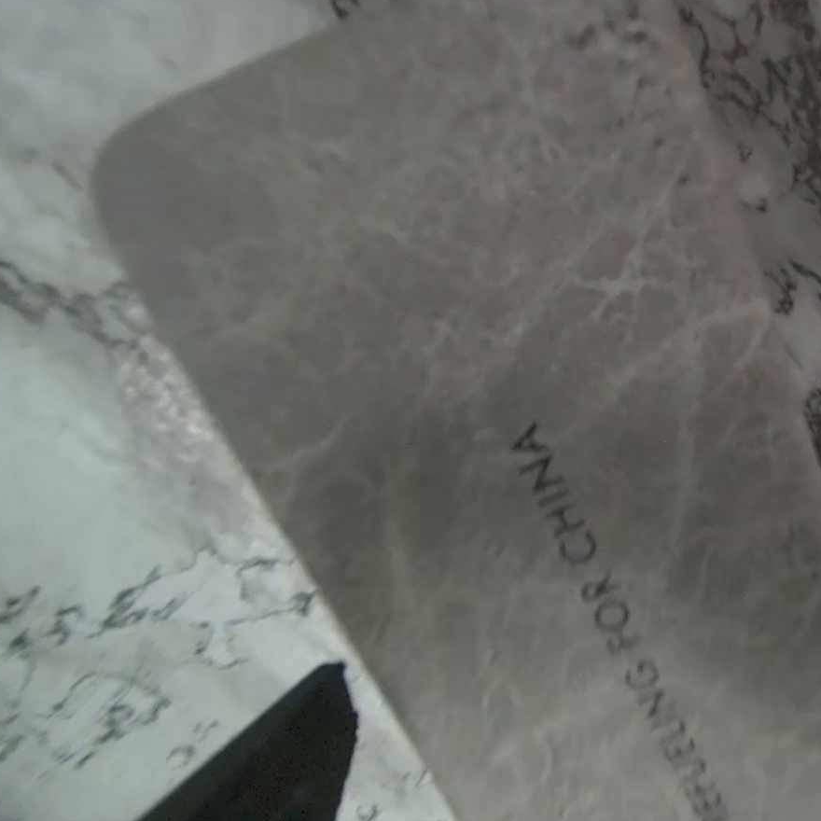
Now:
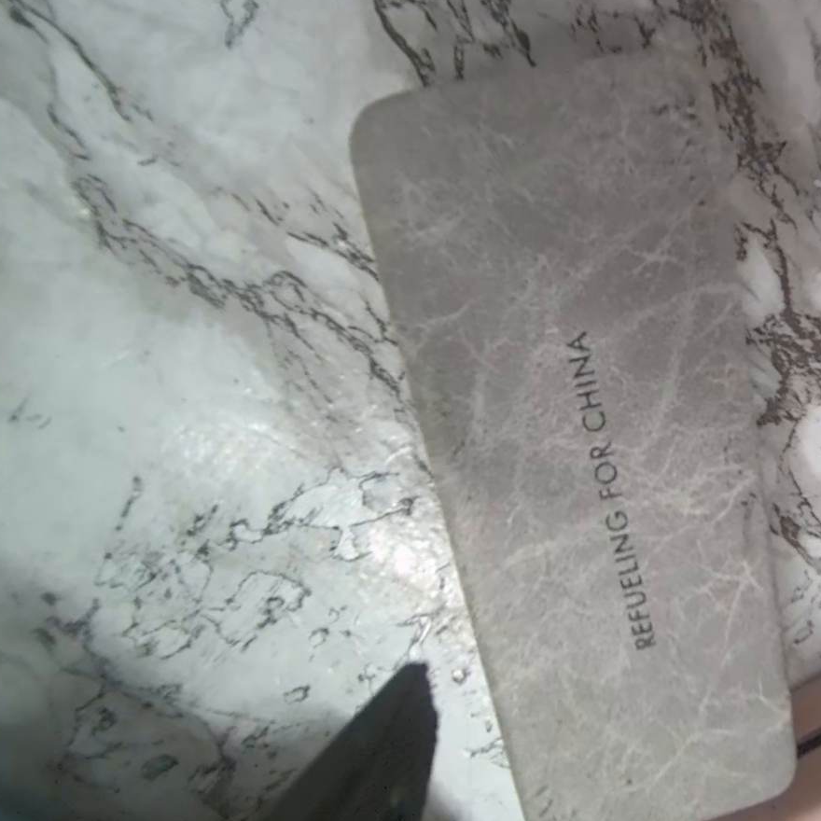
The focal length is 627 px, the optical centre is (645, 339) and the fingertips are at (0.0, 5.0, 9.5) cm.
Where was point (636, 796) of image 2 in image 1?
out of view
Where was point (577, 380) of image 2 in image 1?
[540, 494]
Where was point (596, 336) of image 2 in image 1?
[554, 426]
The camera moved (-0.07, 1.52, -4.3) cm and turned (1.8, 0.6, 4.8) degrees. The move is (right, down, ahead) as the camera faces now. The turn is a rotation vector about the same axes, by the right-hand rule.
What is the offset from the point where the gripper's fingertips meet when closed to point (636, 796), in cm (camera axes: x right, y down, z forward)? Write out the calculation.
In image 1: out of view, so can't triangulate
Estimated depth: about 14.1 cm
Right of the camera: about -0.2 cm
Down from the camera: about 9.6 cm
From the fingertips = (right, down, depth) - fingertips = (-0.2, 9.6, 14.1) - (0.0, 5.0, 9.5) = (-0.2, 4.6, 4.6) cm
Between the fingers? no
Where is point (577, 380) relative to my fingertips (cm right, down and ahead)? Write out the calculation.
In image 1: (540, 494)
Lens distortion: small
With the camera's turn undone = (540, 494) rotated by (-1.8, -0.6, -4.8) degrees = (547, 524)
Parallax in y = 524 - 380 = 144 px
Pixels from centre = 524 - 339 = 185 px
Depth = (focal length * move down - pixels from centre * move ahead) / parallax = (627 * 1.52 - 185 * (-4.3)) / 144 = (953.04 - (-795.5)) / 144 = 1748.54 / 144 = 12.1 cm
Right of the camera = (x - centre x) * depth / focal length = (577 - 645) * 12.1 / 627 = -1.3 cm
Down from the camera = (y - centre y) * depth / focal length = (380 - 339) * 12.1 / 627 = 0.8 cm
From the fingertips = (right, down, depth) - fingertips = (-1.3, 0.8, 12.1) - (0.0, 5.0, 9.5) = (-1.3, -4.2, 2.6) cm
Between the fingers? no
